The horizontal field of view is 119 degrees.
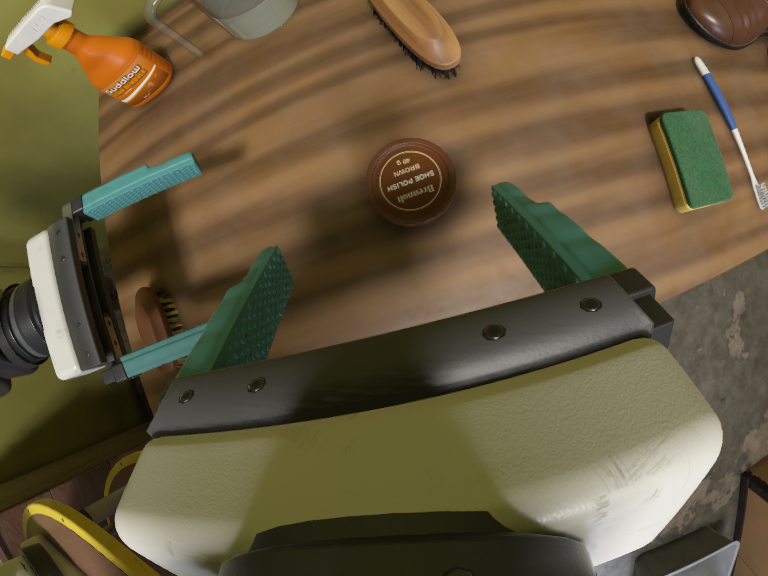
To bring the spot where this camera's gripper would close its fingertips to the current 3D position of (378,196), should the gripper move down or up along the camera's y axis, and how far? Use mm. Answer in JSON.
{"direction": "up", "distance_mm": 52}

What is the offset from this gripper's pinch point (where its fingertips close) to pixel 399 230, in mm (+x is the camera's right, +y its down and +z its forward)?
(12, -26, 148)

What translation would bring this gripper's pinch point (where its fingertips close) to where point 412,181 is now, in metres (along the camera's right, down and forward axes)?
(0.022, -0.064, 0.122)

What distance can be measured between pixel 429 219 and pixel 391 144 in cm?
7.5

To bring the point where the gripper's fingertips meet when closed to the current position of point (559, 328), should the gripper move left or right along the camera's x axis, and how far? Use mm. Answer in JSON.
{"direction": "right", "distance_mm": 31}

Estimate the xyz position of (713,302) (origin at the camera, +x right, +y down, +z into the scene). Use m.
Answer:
(1.103, 0.049, 0.893)

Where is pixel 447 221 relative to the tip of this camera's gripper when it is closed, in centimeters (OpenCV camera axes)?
(5.5, -3.3, 14.0)

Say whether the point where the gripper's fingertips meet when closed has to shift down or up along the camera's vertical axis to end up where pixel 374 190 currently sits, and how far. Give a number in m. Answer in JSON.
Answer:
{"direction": "up", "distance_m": 0.058}

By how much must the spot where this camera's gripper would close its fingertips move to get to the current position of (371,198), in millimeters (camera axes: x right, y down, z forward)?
(-12, -50, 127)

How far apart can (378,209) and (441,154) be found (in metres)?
0.07

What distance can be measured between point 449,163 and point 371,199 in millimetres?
74

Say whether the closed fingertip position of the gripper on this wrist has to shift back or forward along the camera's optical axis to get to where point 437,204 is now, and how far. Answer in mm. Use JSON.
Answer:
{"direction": "forward", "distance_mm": 119}

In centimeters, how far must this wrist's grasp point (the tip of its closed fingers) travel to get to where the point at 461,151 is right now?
18.2

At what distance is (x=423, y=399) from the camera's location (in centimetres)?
6.2

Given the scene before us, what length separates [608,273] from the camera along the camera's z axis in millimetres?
87

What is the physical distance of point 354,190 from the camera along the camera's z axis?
0.34 metres

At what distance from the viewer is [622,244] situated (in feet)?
0.96

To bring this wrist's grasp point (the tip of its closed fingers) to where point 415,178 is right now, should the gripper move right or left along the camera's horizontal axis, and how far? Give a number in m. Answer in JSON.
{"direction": "right", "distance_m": 0.025}

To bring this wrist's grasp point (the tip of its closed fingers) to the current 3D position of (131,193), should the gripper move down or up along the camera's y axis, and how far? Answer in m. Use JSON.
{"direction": "up", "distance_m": 0.043}

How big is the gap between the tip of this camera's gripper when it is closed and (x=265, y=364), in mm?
116
